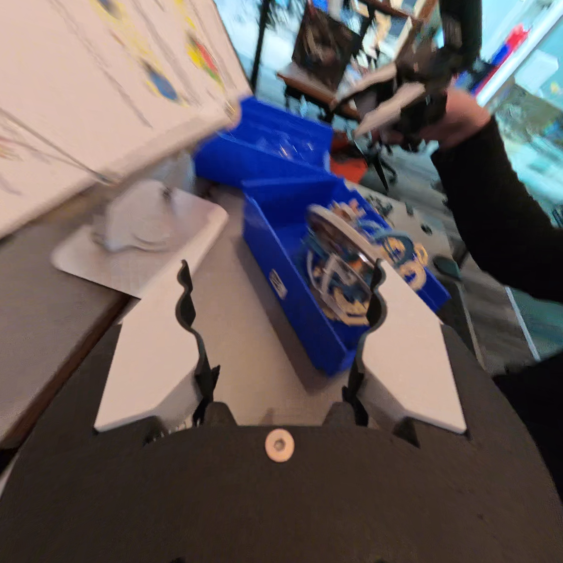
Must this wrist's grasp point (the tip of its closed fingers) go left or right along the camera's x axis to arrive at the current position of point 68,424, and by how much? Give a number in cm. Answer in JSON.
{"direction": "left", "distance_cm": 5.1}

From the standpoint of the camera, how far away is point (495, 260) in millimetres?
410

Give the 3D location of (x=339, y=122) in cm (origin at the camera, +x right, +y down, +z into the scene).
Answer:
(69.5, -191.0, 283.6)

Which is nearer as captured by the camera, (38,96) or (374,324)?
(374,324)

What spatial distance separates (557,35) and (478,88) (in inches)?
26.40

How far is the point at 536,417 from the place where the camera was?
0.354 metres

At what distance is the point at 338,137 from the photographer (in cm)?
201.8

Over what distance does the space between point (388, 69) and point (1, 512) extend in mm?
505

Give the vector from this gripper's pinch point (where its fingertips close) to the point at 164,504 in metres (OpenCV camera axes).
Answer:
(-0.021, 0.055, -0.110)

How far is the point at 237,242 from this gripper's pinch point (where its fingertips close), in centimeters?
28.5

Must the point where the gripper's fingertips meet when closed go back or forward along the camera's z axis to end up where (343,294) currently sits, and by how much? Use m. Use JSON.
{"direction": "forward", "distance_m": 0.173}

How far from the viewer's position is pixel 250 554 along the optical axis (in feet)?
0.120

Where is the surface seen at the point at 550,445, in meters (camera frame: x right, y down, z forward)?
(0.365, 0.223, 0.320)

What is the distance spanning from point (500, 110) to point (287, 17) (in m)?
3.740

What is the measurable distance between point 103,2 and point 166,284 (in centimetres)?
27.3

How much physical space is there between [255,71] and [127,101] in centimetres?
137.7

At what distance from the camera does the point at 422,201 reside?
241.5 cm

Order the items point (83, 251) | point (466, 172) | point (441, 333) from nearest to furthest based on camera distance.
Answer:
point (441, 333) < point (83, 251) < point (466, 172)

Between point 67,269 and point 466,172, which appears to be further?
point 466,172

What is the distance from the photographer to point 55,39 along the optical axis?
169 mm

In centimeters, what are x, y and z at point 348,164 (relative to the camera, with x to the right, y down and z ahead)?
(50.1, -87.4, 176.6)

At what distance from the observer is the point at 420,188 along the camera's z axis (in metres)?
2.566

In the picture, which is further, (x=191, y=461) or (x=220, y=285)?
(x=220, y=285)

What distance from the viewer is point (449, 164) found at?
15.21 inches

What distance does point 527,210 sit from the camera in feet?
1.195

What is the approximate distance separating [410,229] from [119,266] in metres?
0.634

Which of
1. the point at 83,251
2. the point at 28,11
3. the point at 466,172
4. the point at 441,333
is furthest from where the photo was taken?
the point at 466,172
